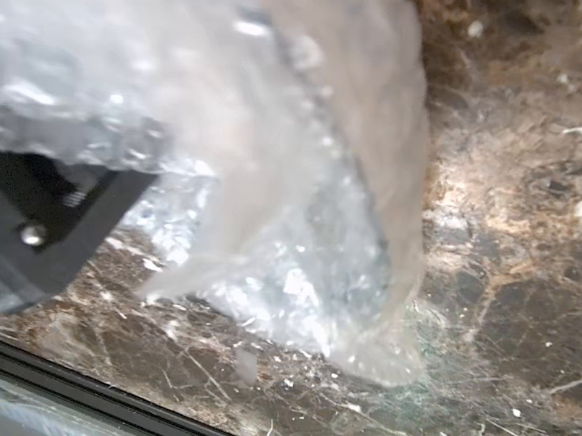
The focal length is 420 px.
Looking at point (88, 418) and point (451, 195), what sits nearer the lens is point (451, 195).
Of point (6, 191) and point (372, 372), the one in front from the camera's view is point (6, 191).
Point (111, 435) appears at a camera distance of 37.2 cm.
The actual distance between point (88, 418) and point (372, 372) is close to 28.1 cm.
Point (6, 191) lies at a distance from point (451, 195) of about 13.6 cm.
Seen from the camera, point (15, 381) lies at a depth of 38.7 cm.
